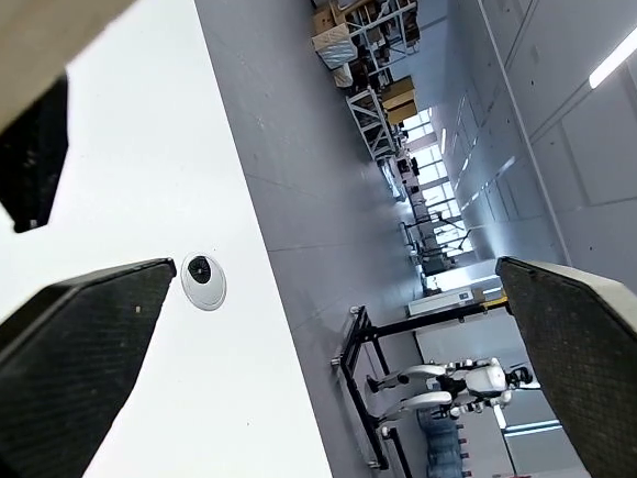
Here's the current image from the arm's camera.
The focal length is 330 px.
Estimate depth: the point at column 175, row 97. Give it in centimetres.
32.9 centimetres
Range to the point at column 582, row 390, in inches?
2.5 inches
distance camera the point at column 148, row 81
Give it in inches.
11.9 inches
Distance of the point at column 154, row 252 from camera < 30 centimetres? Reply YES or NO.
YES
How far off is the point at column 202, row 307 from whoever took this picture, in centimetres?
27.9 centimetres
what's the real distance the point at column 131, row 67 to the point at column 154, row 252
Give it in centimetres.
16.0 centimetres
